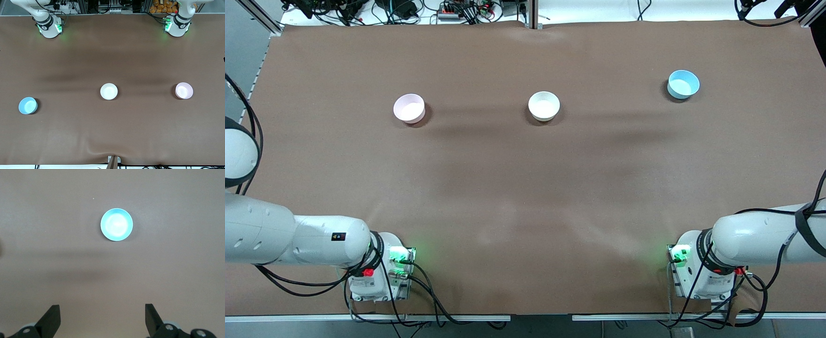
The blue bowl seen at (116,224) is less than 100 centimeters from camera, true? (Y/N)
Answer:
Y
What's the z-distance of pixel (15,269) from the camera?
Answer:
60.8 centimeters
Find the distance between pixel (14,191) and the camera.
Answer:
56.3 centimeters
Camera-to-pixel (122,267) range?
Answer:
60.3 centimeters
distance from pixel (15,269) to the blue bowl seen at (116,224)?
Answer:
46.6 centimeters
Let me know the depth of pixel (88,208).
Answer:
57.0 centimeters
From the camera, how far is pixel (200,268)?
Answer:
59.8 centimeters
